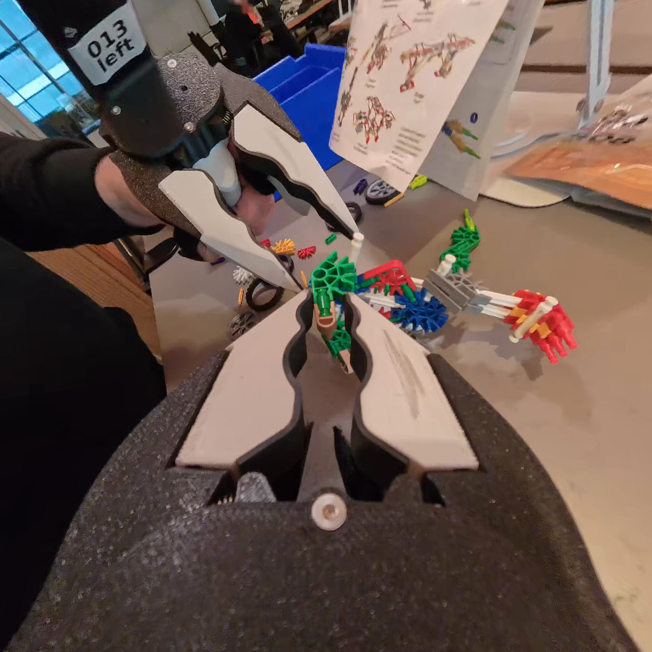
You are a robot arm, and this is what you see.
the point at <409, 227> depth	300 millimeters
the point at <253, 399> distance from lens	78 millimeters
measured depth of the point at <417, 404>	77 millimeters
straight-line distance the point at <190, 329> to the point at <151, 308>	599 millimeters
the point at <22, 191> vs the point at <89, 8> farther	the point at <22, 191>
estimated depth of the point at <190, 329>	346 millimeters
